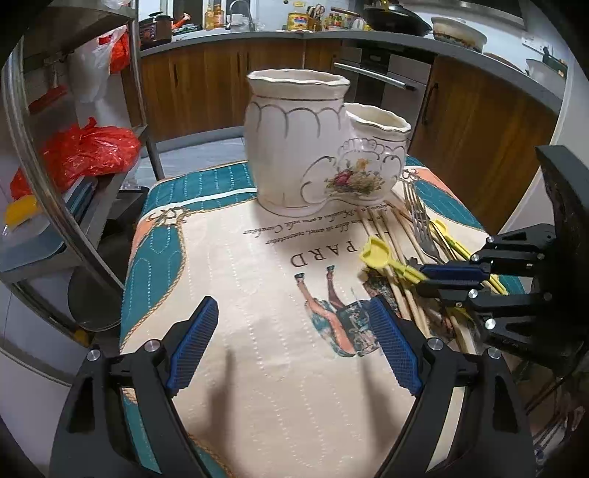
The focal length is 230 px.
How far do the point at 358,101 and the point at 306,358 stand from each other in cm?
101.7

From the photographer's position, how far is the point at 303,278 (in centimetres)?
17.8

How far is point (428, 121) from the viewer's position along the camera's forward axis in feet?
1.732

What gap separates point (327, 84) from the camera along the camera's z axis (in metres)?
0.129

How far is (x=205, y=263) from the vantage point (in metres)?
0.181

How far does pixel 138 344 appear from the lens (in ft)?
0.413

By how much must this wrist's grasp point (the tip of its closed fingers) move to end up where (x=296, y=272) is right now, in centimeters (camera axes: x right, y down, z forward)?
(0.4, -1.0, 5.2)

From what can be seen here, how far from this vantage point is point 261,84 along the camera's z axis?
0.135 m

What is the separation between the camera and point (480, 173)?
41.2 cm

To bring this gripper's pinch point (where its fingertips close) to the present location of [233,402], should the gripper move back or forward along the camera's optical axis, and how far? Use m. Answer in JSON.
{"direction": "back", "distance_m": 0.019}

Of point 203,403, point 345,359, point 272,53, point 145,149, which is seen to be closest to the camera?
point 203,403

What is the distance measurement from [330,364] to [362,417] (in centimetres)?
4.5

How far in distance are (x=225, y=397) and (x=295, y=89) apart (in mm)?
209

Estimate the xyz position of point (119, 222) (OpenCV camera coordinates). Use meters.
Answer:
(-0.543, -0.060, 0.562)

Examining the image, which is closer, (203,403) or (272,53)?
(203,403)

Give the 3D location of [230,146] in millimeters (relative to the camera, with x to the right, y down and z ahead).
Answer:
(-412, -639, 1397)

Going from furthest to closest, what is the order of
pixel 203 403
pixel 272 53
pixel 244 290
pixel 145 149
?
1. pixel 145 149
2. pixel 272 53
3. pixel 244 290
4. pixel 203 403

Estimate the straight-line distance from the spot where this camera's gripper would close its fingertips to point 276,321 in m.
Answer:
0.033

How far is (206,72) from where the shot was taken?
1.045 meters

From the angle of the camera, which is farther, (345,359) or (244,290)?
(244,290)

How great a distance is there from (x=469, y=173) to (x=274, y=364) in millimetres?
636

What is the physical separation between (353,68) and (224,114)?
0.951m

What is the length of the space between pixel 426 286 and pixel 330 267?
8.1 centimetres

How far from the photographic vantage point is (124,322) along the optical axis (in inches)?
5.37

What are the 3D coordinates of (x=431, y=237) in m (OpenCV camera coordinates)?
(0.156, -0.004, 0.219)

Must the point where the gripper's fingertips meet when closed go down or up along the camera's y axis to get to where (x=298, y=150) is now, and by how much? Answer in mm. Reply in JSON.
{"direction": "up", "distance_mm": 103}

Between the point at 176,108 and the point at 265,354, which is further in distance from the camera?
the point at 176,108
